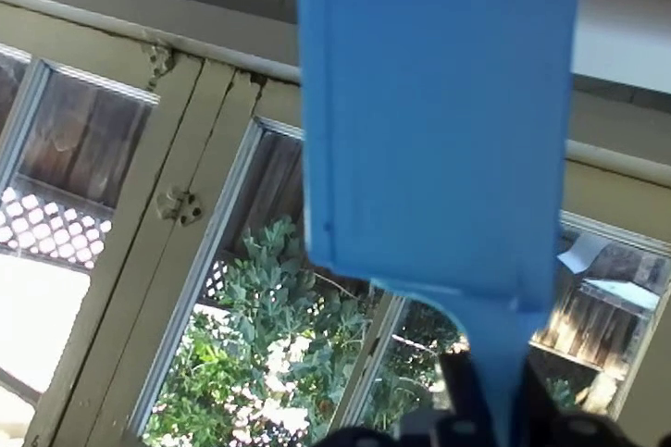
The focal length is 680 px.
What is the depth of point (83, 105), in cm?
95.5
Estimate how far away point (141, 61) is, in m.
0.886
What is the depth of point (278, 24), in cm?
76.6
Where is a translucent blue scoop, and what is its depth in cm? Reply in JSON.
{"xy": [437, 60], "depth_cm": 13.7}
